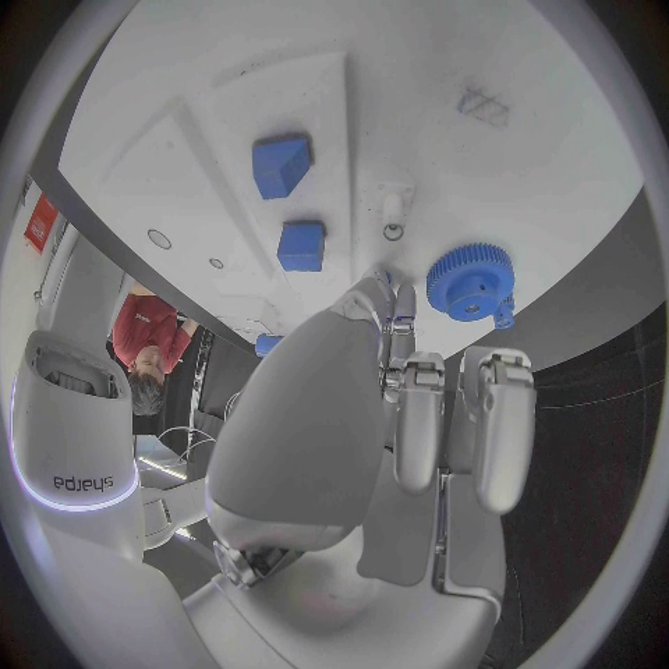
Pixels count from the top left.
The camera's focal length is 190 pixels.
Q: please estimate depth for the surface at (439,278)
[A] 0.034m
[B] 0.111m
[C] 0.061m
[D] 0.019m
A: B
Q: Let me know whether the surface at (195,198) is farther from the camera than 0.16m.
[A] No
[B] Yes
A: A
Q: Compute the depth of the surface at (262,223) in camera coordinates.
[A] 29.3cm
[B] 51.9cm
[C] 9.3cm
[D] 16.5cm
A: C
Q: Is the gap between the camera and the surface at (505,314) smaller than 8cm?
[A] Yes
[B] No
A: B
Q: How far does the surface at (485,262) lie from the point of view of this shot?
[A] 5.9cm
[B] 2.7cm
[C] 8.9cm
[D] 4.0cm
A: C
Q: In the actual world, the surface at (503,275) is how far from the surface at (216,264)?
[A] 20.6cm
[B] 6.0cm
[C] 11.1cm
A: A
